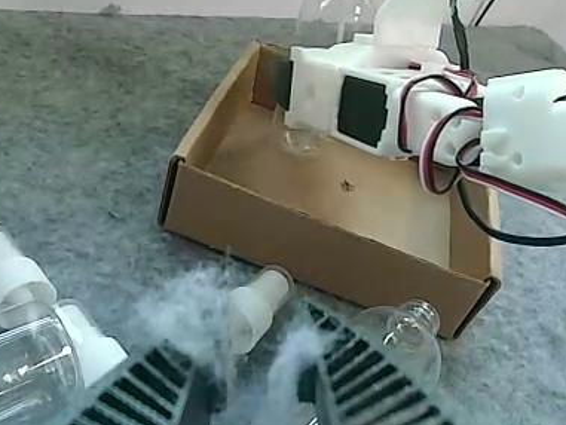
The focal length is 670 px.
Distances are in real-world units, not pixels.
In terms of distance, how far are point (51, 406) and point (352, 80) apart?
0.17m

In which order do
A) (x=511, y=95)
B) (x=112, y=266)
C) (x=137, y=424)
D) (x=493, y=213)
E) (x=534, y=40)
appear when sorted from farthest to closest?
(x=534, y=40), (x=493, y=213), (x=112, y=266), (x=511, y=95), (x=137, y=424)

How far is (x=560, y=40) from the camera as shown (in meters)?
0.74

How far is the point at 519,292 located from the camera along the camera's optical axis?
1.177 feet

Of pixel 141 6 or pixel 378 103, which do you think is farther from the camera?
pixel 141 6

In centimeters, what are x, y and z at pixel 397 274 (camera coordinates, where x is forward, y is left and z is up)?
(29.8, -5.0, -2.7)

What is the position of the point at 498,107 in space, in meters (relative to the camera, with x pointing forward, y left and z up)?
(0.228, -0.072, 0.035)

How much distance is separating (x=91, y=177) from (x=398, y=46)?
0.16 metres

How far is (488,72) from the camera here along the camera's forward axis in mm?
598

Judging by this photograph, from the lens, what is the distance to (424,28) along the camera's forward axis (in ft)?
0.99

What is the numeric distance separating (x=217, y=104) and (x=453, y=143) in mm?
143

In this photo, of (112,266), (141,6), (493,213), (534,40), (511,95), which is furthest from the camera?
(534,40)

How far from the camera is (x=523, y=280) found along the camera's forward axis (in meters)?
0.37

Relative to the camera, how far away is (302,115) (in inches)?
12.69

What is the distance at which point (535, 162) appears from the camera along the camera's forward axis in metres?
0.22

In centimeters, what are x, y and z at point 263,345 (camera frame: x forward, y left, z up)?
(28.0, 0.8, -5.5)

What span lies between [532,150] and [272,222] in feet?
0.39

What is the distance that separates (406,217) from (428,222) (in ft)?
0.04

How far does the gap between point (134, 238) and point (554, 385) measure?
0.670 ft

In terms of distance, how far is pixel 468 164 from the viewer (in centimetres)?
24.0

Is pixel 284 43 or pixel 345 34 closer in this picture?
pixel 345 34

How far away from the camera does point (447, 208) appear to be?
405 millimetres

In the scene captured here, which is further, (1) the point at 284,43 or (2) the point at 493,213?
(1) the point at 284,43
